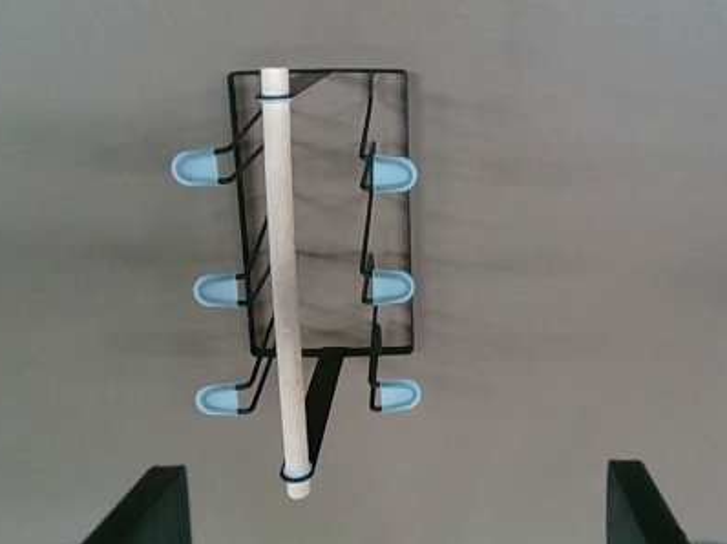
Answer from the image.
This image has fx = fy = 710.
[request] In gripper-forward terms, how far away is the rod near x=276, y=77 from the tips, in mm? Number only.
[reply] 200
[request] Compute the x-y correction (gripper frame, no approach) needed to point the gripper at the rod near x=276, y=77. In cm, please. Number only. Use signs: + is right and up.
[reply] -7.5, 11.1
